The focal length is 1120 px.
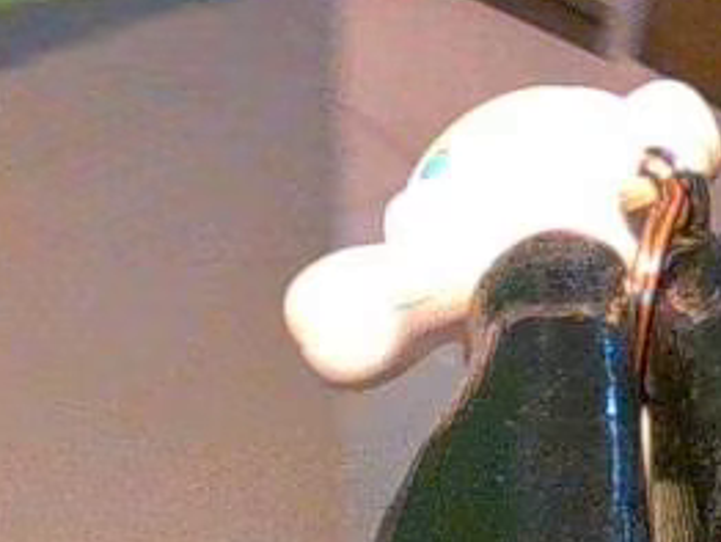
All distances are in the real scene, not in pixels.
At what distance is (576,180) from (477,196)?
10mm

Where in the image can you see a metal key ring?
(656,218)

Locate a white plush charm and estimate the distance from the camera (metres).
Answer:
(480,218), 0.109 metres

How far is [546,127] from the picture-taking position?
4.39 inches

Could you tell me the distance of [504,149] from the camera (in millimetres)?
113

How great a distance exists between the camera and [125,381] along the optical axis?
1.929 ft

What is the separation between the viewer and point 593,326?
0.08m

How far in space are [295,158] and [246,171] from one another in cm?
2.7

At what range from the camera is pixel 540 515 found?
0.203 feet

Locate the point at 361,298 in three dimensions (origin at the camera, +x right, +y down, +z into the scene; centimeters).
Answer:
(0.0, 0.3, 10.9)

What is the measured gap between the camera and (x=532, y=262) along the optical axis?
89 mm

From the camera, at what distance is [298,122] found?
1.827ft

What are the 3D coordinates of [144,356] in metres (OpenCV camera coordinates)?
(-0.105, 0.042, 0.585)

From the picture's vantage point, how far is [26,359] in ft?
1.80

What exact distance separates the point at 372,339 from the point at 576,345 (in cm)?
3.6
